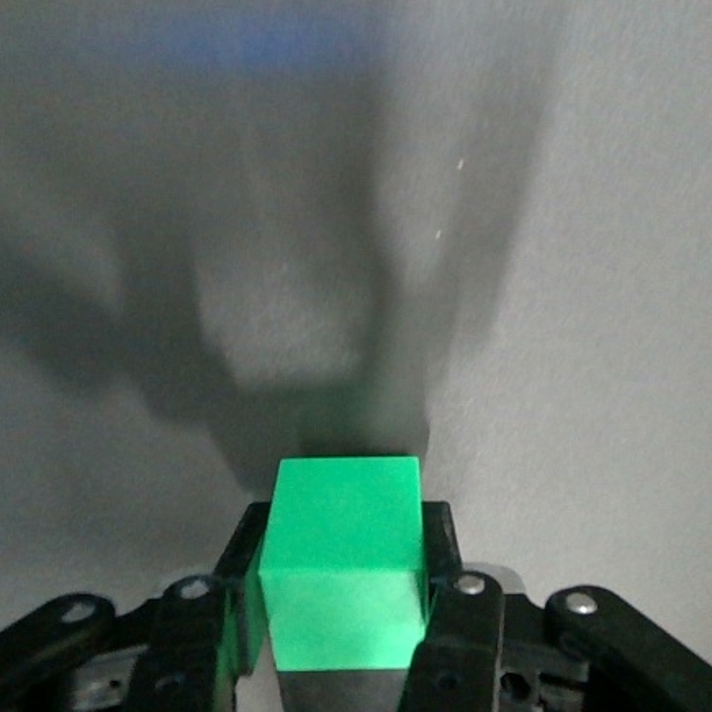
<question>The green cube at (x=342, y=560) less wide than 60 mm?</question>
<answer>yes</answer>
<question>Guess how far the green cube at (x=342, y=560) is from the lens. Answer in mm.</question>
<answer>132</answer>
